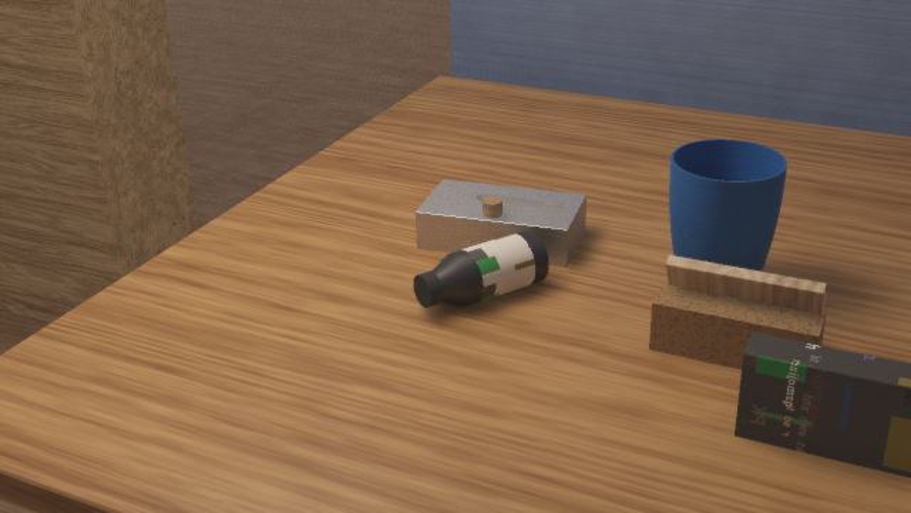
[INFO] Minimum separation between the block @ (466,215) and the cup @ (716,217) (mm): 96
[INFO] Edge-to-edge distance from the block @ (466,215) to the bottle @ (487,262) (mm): 15
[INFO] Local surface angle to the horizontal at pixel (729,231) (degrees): 85
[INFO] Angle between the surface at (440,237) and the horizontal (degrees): 90
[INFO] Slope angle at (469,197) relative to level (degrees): 0
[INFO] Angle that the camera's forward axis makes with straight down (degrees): 63
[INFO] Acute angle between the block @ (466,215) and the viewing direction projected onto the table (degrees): 71
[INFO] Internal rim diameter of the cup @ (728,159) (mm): 94
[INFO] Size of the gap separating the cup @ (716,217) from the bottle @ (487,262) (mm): 111
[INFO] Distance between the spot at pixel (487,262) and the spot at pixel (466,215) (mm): 105
